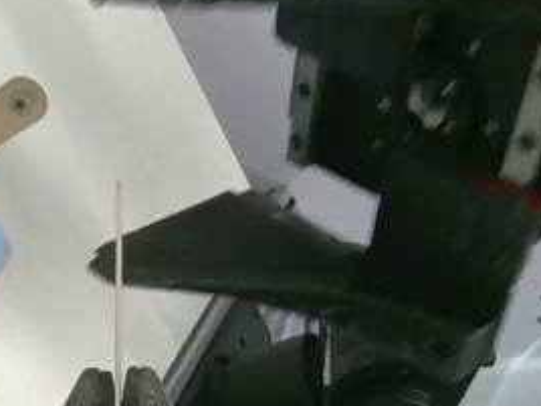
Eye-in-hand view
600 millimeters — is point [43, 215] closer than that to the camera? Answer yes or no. yes
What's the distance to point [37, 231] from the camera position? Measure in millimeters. Around 416 millimeters.
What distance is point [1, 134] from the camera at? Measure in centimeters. Roughly 38.1 centimeters from the viewpoint.
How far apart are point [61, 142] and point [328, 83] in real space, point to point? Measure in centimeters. 21.1 centimeters
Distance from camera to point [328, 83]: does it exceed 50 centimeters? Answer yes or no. no
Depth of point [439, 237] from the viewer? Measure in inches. Point [439, 237] sits about 11.0 inches away.
